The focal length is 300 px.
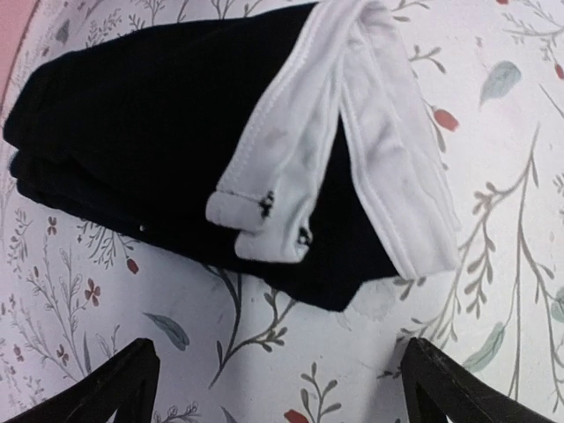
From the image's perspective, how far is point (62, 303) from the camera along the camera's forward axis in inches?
5.62

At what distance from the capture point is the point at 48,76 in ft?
0.416

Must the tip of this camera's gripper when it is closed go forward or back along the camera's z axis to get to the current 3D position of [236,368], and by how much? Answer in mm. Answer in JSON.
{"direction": "forward", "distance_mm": 18}

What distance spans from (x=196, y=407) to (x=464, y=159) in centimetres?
15.5

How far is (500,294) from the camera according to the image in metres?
0.088

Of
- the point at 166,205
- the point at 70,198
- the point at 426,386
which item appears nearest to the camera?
the point at 426,386

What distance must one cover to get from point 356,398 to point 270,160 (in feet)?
0.309

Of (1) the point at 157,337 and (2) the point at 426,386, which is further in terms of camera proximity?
(1) the point at 157,337

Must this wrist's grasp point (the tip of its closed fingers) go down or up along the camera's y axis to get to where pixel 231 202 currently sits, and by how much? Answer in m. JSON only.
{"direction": "up", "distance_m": 0.053}

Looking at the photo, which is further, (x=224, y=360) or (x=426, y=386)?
(x=224, y=360)

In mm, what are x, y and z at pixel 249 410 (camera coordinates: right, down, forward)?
(-13, 87, 108)

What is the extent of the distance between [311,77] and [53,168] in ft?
0.402

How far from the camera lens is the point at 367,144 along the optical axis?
8.9 centimetres

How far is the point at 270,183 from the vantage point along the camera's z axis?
82mm

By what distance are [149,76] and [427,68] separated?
0.110 m

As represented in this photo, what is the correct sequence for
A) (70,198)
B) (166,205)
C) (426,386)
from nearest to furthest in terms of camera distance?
(426,386) < (166,205) < (70,198)

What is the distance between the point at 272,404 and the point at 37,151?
16.2cm

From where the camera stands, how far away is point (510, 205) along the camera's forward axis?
8.9cm

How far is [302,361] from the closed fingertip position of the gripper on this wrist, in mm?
16

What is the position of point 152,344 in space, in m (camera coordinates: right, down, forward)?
(-0.045, 0.049, 0.093)

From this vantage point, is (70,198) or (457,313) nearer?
(457,313)

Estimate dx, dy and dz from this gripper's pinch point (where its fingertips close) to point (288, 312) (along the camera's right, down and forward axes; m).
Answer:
(0.003, -0.012, 0.014)

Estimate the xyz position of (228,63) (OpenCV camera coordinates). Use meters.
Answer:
(-0.018, -0.050, 0.095)

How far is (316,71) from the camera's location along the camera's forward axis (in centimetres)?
8.4

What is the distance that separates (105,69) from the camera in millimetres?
115

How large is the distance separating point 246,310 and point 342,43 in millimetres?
102

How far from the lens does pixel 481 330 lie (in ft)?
0.289
